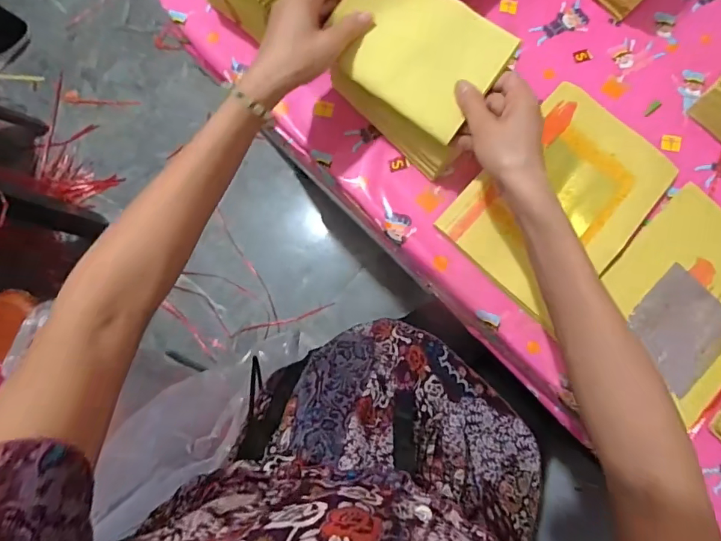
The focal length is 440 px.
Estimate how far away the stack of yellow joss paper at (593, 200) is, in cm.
48.4
